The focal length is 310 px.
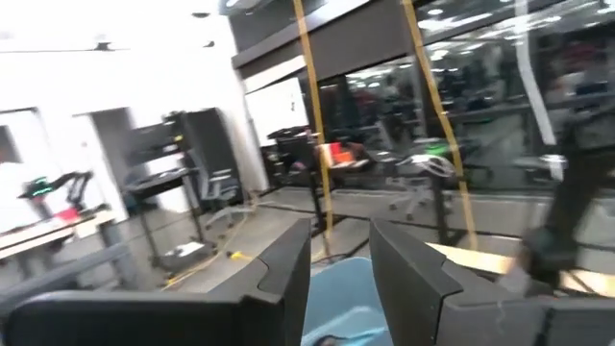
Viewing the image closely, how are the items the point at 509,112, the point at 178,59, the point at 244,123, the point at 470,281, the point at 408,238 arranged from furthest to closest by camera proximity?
the point at 244,123 → the point at 178,59 → the point at 509,112 → the point at 408,238 → the point at 470,281

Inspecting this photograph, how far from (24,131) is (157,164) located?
1.287 m

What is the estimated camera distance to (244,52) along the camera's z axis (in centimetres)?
412.7

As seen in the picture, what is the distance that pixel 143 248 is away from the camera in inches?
151.93

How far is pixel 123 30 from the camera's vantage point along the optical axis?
11.736 feet

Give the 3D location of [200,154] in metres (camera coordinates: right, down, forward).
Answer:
(-1.397, -0.277, 3.951)

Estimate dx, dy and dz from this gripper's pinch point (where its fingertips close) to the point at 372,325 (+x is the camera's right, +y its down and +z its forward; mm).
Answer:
(122, 298, 548)

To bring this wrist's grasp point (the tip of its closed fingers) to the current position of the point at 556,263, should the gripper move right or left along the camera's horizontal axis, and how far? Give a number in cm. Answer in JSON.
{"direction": "right", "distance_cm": 42.6}

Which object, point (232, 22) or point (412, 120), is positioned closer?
point (412, 120)

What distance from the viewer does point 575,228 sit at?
0.499 meters

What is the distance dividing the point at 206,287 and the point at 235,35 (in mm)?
3184

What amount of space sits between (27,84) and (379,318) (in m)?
4.104

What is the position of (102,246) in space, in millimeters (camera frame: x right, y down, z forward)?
(-2134, 723, 3162)

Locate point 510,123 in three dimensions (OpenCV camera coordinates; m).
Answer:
(1.937, -0.508, 2.978)

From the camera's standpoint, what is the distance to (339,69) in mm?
3400

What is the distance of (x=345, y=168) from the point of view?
8.153 ft

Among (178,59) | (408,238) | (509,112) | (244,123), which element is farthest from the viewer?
(244,123)

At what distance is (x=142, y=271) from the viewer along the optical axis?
3.367m

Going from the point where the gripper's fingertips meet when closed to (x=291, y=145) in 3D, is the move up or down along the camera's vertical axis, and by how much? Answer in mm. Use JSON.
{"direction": "up", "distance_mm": 278}

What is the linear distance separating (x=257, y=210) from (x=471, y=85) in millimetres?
3165

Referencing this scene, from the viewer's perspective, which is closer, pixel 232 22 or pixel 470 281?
pixel 470 281

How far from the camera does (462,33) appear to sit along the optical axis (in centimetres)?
285.9

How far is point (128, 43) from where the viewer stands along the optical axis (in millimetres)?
3627

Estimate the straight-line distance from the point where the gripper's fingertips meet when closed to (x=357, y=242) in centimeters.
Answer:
286.1

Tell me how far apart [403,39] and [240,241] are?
9.041ft

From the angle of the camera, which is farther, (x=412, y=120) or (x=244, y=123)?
(x=244, y=123)

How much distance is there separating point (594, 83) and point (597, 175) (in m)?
2.863
